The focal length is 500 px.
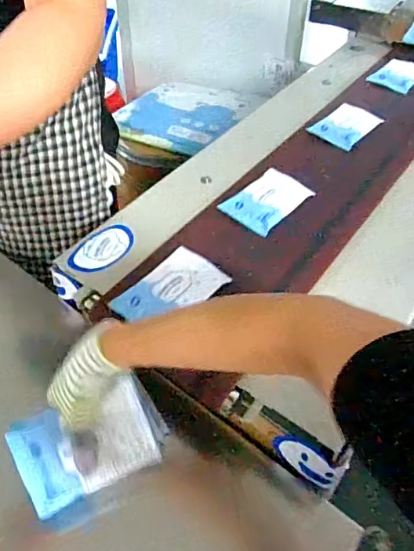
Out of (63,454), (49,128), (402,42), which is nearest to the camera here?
(63,454)

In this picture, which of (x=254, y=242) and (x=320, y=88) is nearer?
(x=254, y=242)

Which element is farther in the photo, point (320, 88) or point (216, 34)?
point (216, 34)

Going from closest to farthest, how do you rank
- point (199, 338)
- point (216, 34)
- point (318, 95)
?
point (199, 338)
point (318, 95)
point (216, 34)

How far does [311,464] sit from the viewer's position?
0.56 meters

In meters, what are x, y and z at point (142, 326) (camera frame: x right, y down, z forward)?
(-0.062, 0.047, 0.473)

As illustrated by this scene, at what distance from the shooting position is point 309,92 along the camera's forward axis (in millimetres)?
1132

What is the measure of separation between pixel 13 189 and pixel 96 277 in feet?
0.70

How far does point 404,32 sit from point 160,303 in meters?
1.23

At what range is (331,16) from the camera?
1.48 meters

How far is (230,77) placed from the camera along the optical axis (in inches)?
70.24

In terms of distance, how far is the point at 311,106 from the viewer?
1092mm

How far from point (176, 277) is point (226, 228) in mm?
161

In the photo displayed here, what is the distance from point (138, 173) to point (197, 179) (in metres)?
0.69

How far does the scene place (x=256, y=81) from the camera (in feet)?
5.56

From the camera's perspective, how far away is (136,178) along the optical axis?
1.49 meters

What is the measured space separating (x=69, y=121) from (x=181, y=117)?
86.1cm

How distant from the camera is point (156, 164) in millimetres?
1460

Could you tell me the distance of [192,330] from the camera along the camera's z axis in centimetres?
45.6

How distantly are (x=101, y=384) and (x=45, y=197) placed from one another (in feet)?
1.22

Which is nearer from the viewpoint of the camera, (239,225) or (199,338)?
(199,338)

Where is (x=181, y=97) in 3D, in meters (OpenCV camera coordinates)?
(-0.088, -0.610, 1.644)

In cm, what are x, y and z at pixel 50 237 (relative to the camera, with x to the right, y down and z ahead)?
(-25.9, -6.4, 80.1)
